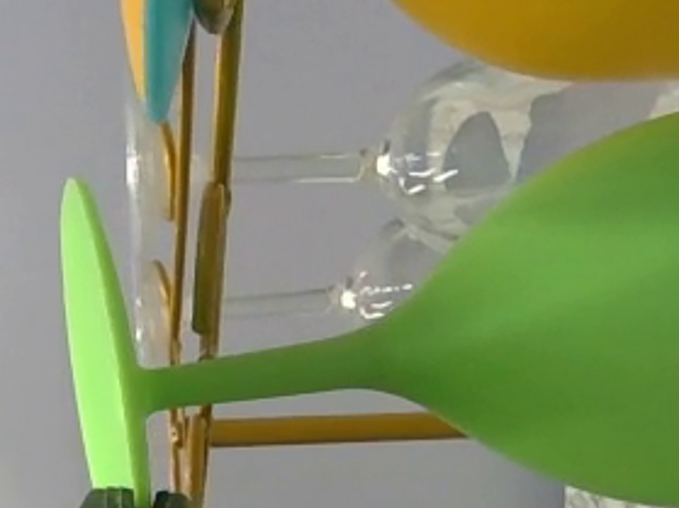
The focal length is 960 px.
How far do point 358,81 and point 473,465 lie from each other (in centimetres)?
34.8

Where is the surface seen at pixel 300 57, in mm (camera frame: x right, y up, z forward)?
(-36, 168, 859)

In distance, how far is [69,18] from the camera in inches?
32.38

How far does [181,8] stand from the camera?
0.12 metres

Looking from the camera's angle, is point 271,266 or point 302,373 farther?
point 271,266

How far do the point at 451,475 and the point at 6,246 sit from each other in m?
0.43

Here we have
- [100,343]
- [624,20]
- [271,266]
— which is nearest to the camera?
[100,343]

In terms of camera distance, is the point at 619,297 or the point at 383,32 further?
the point at 383,32

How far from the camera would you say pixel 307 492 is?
2.671ft

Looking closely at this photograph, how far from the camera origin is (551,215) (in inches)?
7.04

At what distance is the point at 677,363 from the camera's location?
0.16 m

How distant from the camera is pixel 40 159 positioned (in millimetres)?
803

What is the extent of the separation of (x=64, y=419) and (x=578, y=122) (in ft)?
1.92

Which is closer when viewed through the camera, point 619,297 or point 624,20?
point 619,297

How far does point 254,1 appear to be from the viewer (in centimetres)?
85.8

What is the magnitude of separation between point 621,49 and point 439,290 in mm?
121

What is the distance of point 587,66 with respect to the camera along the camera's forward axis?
27.8 cm

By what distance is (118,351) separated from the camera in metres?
0.15

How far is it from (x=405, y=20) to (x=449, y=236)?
22.80 inches

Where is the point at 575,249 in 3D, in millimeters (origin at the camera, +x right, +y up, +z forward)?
(39, 0, 172)

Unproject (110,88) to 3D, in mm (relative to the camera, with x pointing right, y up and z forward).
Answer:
(-196, 142, 823)

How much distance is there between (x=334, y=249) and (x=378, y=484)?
0.683 ft

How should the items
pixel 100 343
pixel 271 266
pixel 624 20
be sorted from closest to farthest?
pixel 100 343 → pixel 624 20 → pixel 271 266
